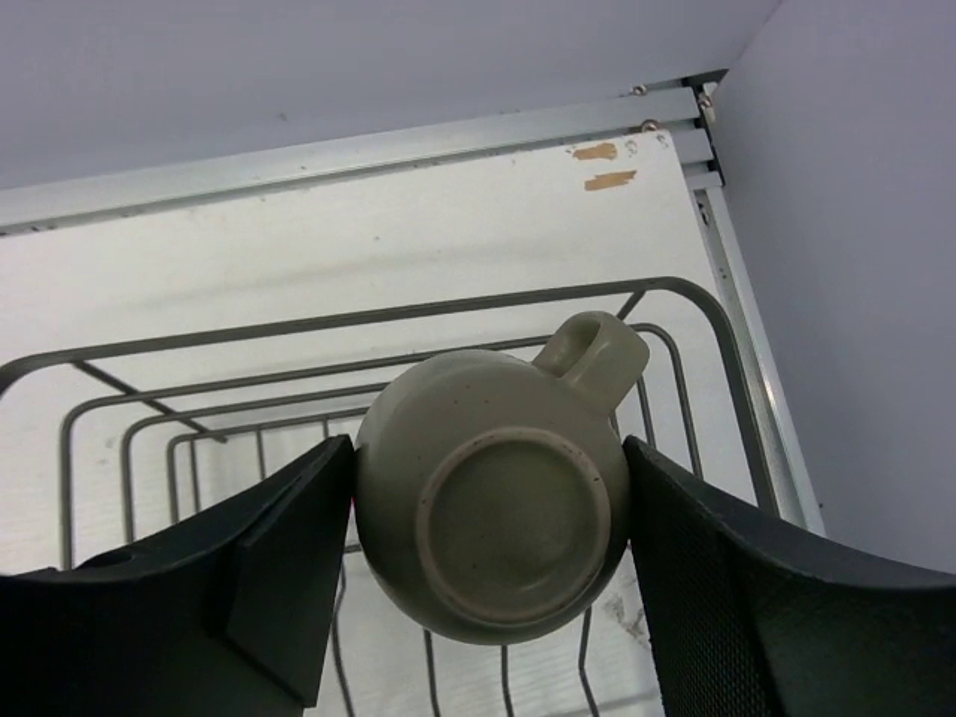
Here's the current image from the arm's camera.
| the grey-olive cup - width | 5.8 centimeters |
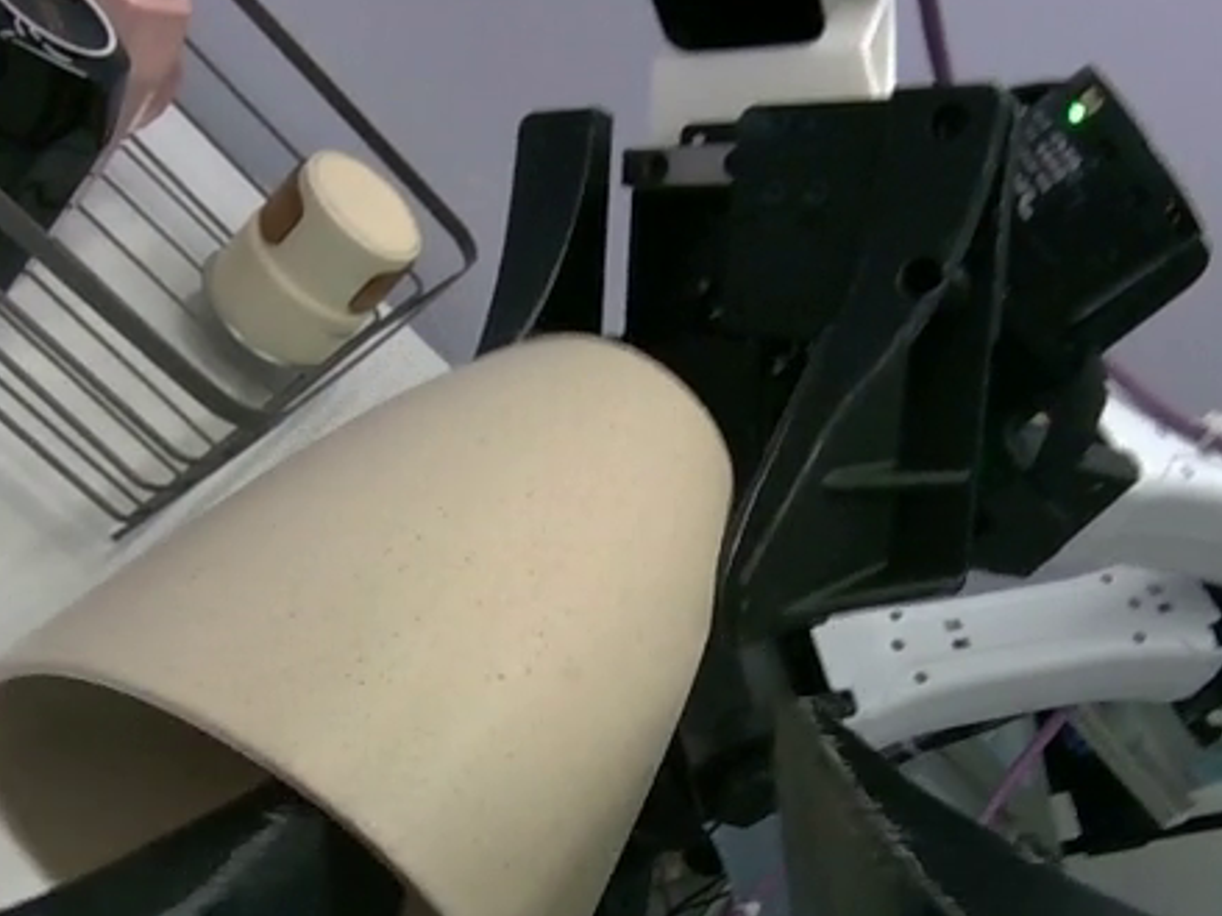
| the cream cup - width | 6.9 centimeters |
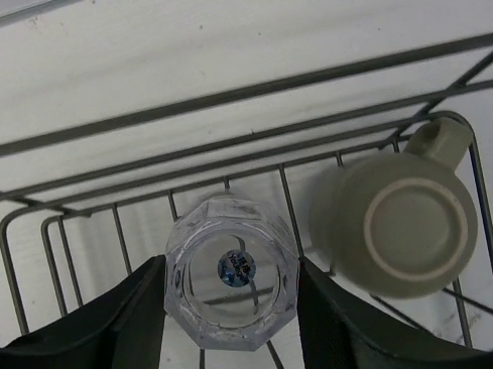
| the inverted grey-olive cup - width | 6.1 centimeters |
